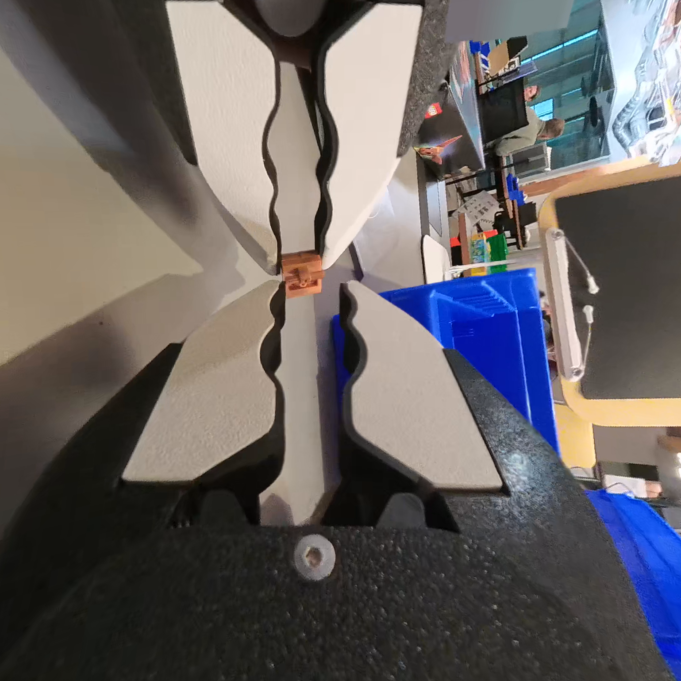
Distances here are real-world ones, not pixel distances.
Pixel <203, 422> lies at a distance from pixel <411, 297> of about 16.2 centimetres.
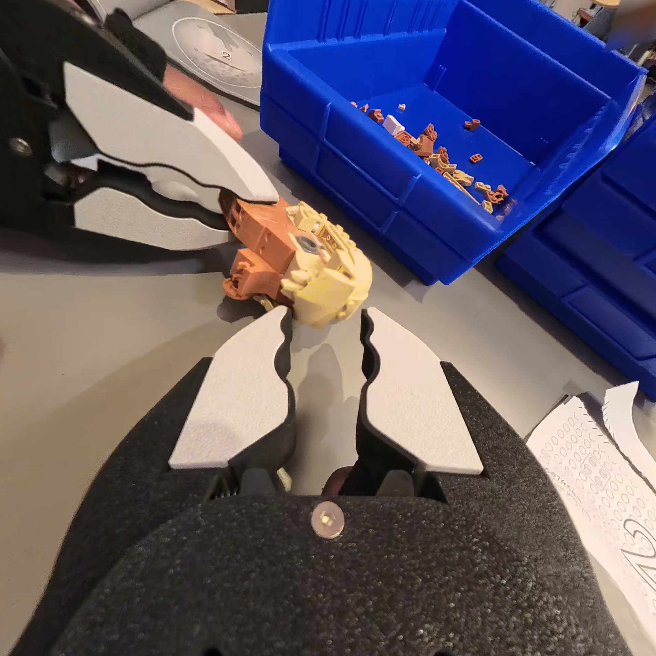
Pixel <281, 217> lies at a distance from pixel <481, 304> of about 18.9 centimetres.
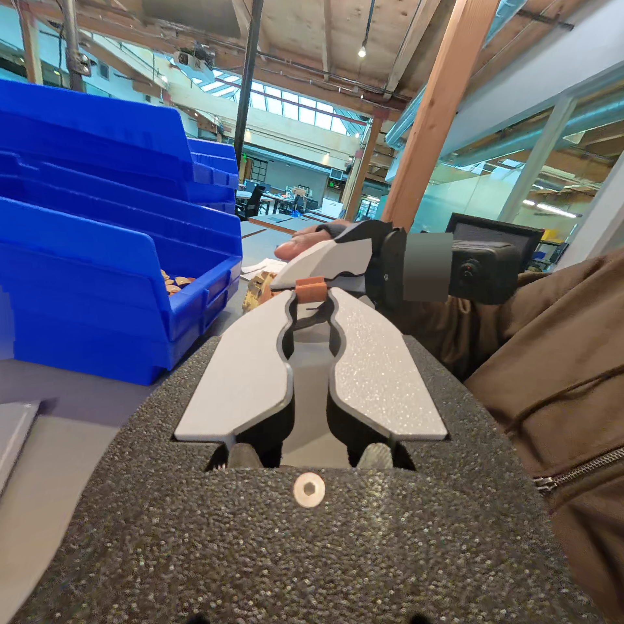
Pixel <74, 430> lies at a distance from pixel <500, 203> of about 385.3 centimetres.
